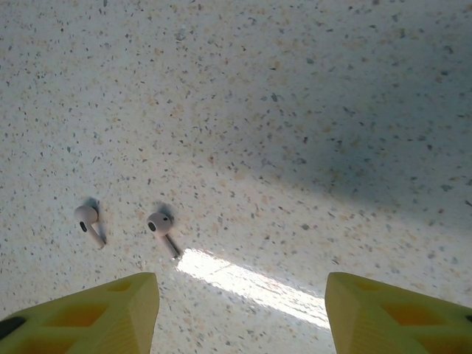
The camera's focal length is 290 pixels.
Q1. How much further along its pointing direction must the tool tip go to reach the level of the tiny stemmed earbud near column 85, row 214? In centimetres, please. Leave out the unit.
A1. 10

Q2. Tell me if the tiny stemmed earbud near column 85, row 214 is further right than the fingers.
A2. no

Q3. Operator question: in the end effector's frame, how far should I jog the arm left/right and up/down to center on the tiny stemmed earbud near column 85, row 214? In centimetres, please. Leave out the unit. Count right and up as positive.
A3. (-11, -4)

